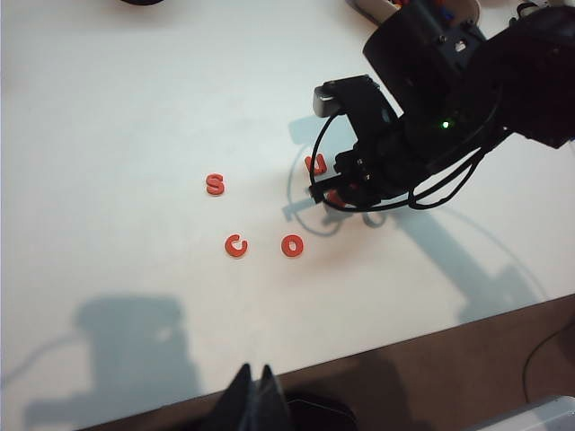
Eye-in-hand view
Question: What distance separates the spot at pixel (554, 332) from the camera? Round it.
Answer: Approx. 131 centimeters

Question: What's the z-distance of the spot at pixel (437, 253) from the camera? Round it.
Answer: Approx. 49 centimeters

Question: Depth ordering question: the spot at pixel (37, 189) in front of the spot at pixel (530, 268) relative to the camera? Reply YES or NO.
Answer: YES

Question: Give the depth of the letters at (235, 245) relative to the camera. Round it.
Answer: Approx. 44 centimeters

Question: Order the spot at pixel (145, 116) and the spot at pixel (14, 257) by distance to the camera: which is closest?
Answer: The spot at pixel (14, 257)

Question: camera to the spot at pixel (224, 16) distance pls
Round it.
Answer: Approx. 53 centimeters

